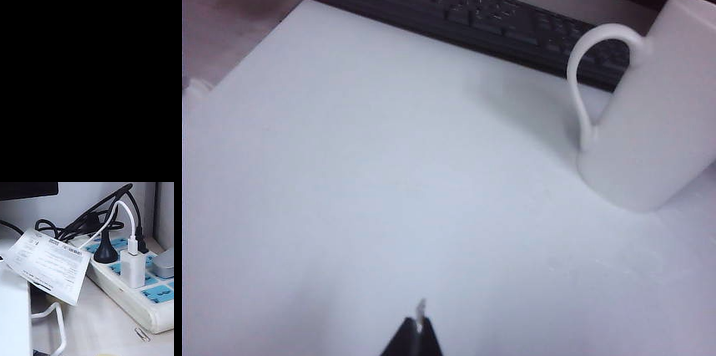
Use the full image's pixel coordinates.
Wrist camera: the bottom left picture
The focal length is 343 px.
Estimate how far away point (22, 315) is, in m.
0.357
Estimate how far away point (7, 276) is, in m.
0.443
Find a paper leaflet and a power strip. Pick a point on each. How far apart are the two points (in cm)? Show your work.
Paper leaflet: at (48, 266), depth: about 45.3 cm
Power strip: at (156, 289), depth: about 42.6 cm
Gap across the image: about 13.8 cm
Depth gap = 45.3 - 42.6 = 2.7 cm
Straight-line distance = sqrt(gap across the image^2 + depth gap^2) = sqrt(13.8^2 + 2.7^2) = 14.1 cm
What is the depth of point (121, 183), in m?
0.627
